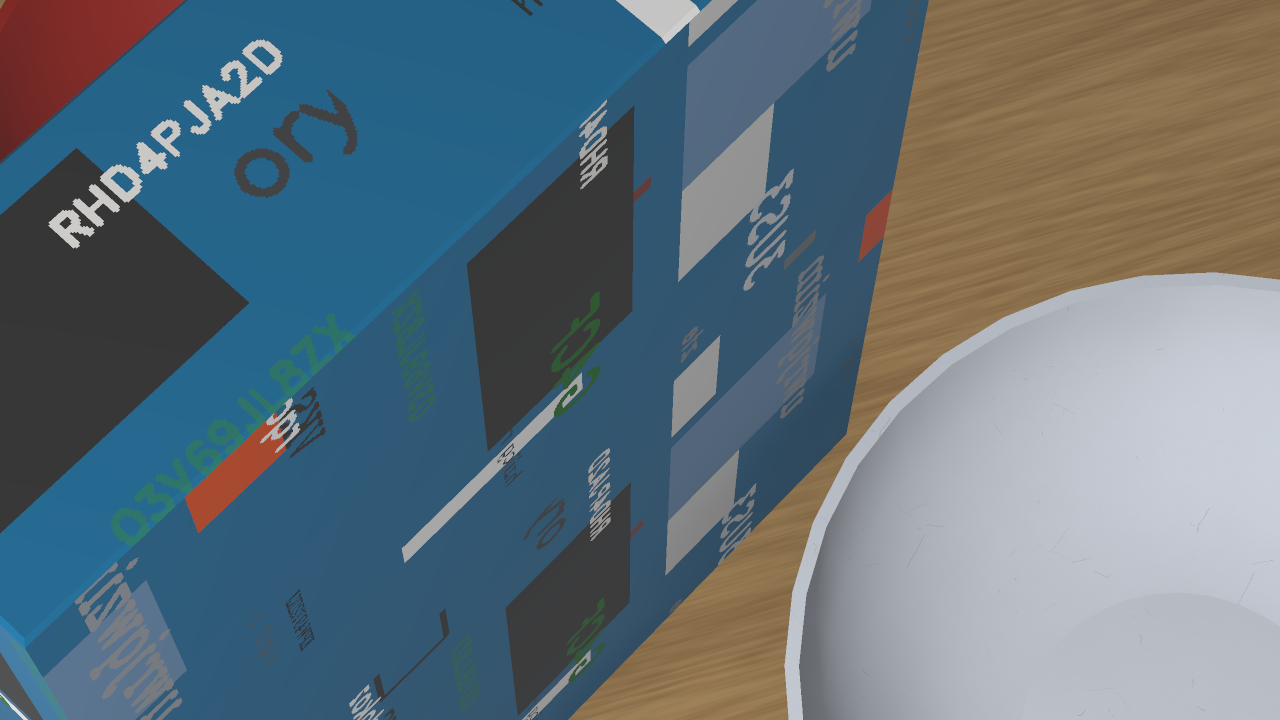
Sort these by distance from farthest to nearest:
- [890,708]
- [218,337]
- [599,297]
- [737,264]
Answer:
[890,708] → [737,264] → [599,297] → [218,337]

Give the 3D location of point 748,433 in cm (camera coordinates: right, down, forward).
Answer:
(2.3, 1.5, 62.4)

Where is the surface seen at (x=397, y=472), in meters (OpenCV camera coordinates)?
(-0.038, 0.017, 0.461)

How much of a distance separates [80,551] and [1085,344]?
32.3cm

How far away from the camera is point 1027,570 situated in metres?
0.681

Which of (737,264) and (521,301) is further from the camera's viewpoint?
(737,264)

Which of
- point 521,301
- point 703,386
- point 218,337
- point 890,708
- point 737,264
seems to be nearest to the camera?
point 218,337

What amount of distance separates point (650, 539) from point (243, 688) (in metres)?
0.160

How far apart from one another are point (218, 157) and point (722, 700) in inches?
11.42

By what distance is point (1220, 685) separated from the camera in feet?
2.212

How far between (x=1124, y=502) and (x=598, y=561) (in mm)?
148

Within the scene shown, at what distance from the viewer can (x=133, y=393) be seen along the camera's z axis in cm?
40.3

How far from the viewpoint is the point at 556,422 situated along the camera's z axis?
0.510m

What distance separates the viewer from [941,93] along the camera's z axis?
2.419ft

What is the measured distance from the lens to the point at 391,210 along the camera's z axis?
1.360 feet

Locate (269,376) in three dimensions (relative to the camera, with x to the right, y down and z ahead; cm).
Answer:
(-5.0, 0.2, 40.5)

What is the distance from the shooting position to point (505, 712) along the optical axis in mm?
622

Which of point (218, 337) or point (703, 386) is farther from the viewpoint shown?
point (703, 386)

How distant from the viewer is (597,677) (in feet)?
2.192

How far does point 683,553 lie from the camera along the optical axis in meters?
0.652

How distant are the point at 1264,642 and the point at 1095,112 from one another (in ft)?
0.463

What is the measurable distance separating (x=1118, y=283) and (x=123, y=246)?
0.979 ft
